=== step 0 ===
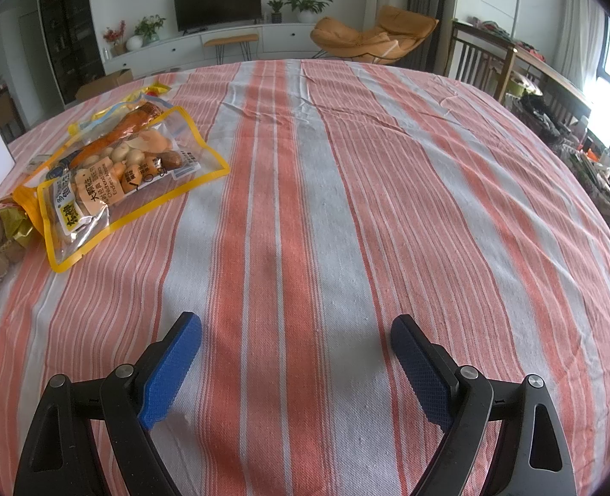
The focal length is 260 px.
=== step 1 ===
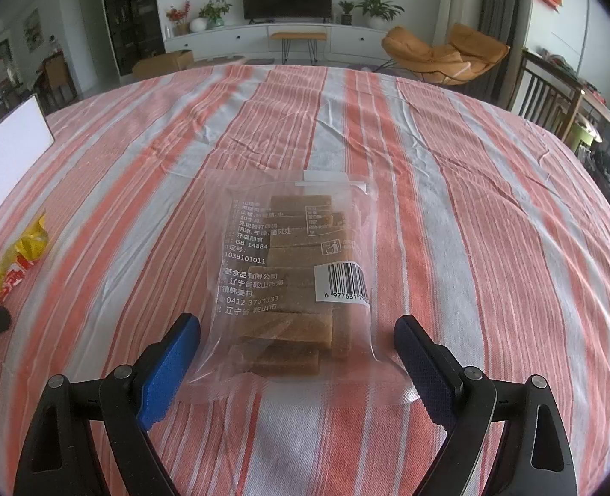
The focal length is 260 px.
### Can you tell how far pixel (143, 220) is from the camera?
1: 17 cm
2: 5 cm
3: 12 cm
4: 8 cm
1

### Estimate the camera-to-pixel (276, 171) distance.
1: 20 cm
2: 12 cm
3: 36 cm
1

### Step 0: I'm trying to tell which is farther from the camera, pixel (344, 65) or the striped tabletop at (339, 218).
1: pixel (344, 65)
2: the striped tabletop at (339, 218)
1

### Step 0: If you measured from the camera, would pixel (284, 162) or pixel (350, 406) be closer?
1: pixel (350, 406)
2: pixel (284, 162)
1

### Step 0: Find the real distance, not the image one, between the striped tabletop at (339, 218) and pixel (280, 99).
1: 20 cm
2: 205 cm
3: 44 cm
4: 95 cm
1

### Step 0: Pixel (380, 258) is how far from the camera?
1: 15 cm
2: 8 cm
1

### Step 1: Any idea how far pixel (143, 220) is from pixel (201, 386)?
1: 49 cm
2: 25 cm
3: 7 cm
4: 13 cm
4

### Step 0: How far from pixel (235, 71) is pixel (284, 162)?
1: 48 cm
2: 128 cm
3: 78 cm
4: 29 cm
4

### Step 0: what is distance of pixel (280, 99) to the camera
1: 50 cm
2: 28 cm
2

